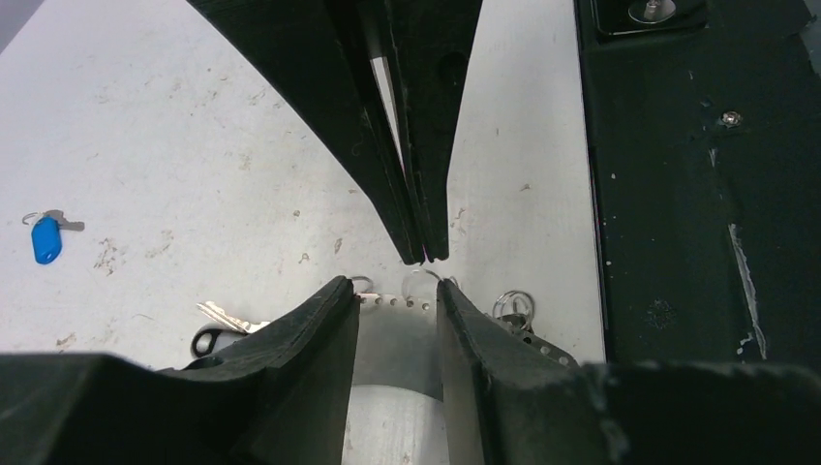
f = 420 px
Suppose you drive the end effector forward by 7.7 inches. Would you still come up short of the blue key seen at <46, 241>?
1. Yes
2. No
2
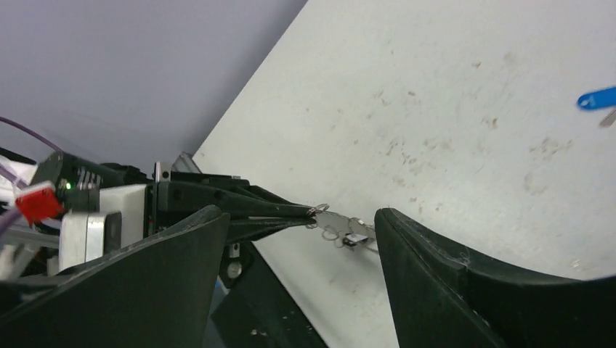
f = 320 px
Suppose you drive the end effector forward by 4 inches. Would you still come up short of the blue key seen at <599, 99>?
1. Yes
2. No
1
